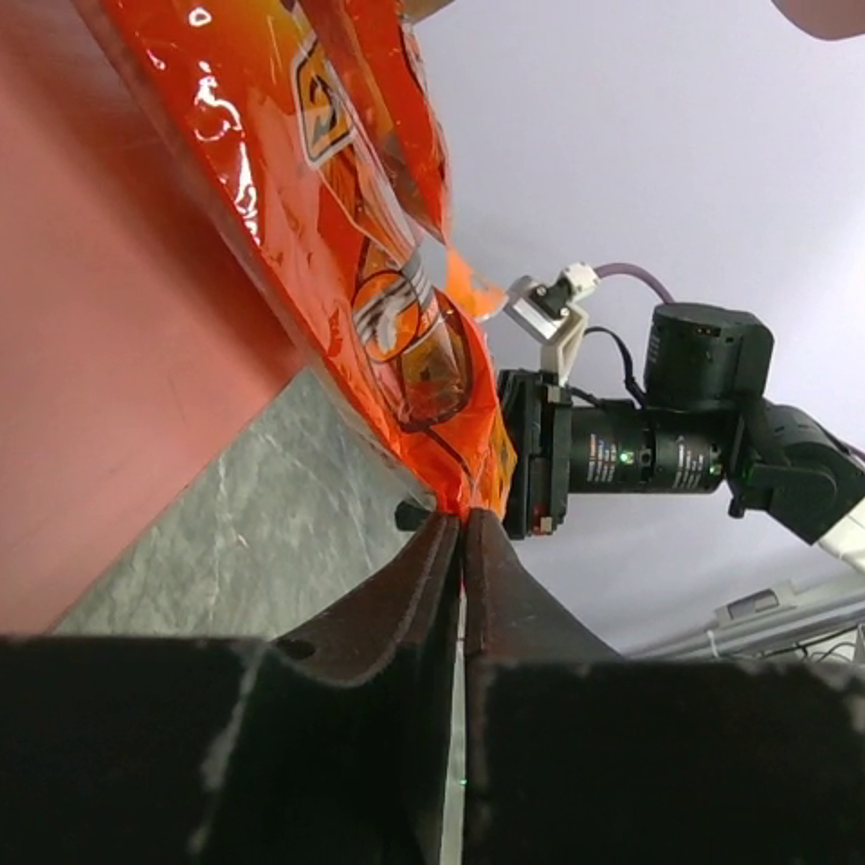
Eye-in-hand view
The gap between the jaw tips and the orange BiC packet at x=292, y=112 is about 3.3in.
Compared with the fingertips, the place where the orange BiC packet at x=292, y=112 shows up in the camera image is higher.
